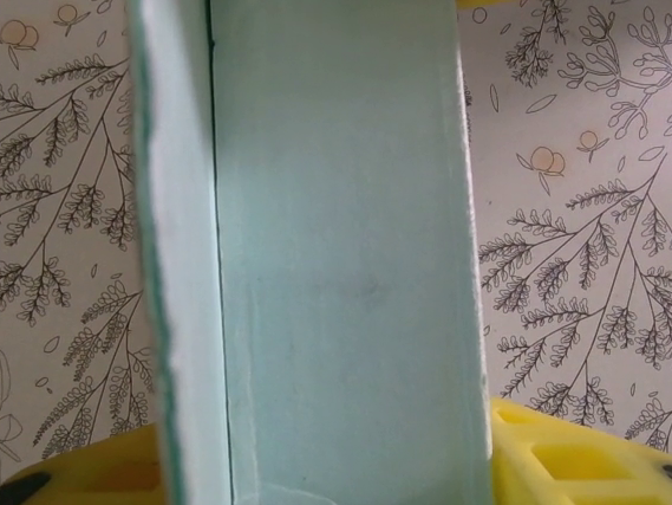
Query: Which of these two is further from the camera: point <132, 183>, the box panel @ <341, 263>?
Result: Point <132, 183>.
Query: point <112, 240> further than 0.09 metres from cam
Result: Yes.
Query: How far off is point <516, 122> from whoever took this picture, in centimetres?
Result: 17.4 centimetres.
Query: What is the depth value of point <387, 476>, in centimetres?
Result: 6.3 centimetres.
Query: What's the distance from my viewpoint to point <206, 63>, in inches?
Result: 2.6 inches.
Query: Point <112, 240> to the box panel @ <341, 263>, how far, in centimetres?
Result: 12.9 centimetres.
